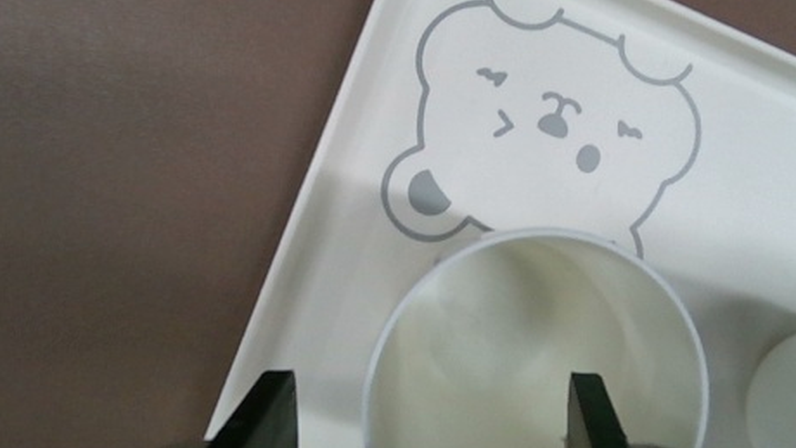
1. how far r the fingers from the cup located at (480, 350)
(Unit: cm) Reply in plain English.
Measured at the fingertips, my distance to the cup located at (480, 350) is 5.9 centimetres.
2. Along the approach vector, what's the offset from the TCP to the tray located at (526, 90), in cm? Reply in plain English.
Counting only the direction the gripper points, the tray located at (526, 90) is ahead of the jaw tips by 7.0 centimetres.
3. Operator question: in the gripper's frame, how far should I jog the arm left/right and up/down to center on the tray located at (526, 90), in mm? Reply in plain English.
The alignment correction needed for the tray located at (526, 90) in gripper coordinates is 28 millimetres right and 84 millimetres up.
